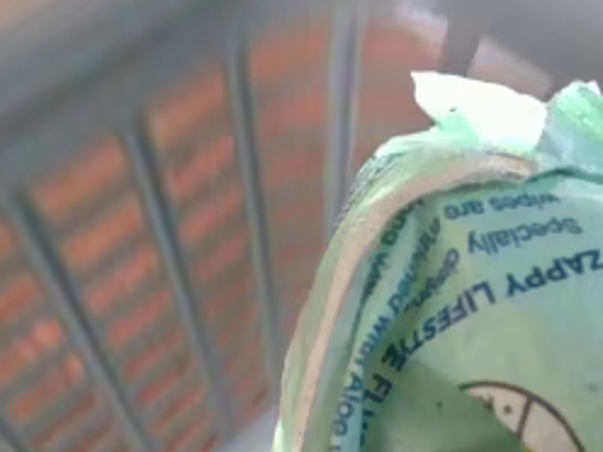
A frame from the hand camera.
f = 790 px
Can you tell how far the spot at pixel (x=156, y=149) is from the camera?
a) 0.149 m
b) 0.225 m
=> b)
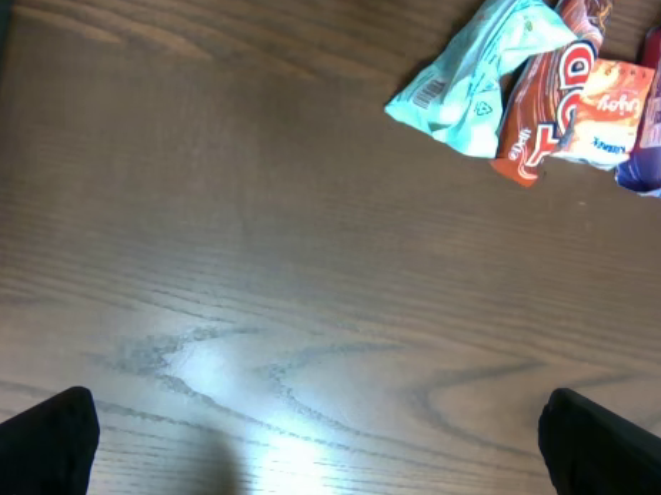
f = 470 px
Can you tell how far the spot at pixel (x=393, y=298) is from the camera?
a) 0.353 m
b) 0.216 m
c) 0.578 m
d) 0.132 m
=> a)
